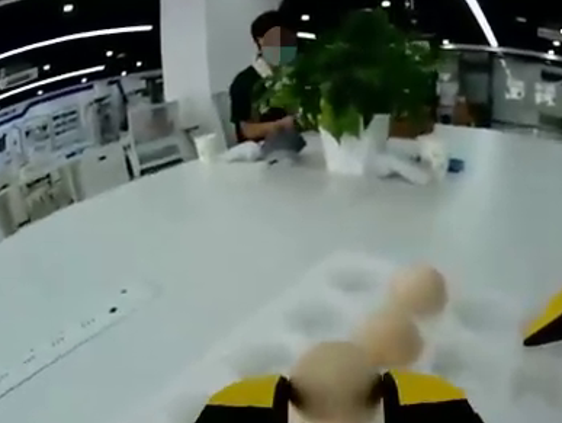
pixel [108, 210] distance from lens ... 60.3 centimetres
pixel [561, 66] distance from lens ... 348.2 centimetres
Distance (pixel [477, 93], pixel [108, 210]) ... 630.5 centimetres
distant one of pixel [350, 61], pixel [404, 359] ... pixel [350, 61]
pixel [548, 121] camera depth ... 401.3 centimetres
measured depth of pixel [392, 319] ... 16.0 centimetres
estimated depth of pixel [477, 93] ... 479.0 centimetres
